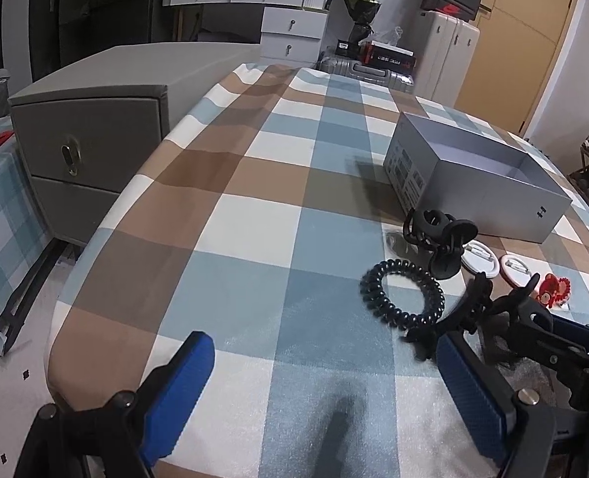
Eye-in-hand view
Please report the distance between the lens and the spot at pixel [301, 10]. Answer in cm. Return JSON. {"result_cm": 127.7}
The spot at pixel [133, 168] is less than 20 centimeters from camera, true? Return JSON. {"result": false}
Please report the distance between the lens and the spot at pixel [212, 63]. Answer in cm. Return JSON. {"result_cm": 38.8}
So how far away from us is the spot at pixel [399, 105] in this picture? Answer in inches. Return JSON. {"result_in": 19.5}
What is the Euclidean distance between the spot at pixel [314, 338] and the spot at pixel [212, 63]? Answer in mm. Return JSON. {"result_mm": 414}
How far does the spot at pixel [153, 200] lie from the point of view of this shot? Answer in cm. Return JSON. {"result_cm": 21.7}
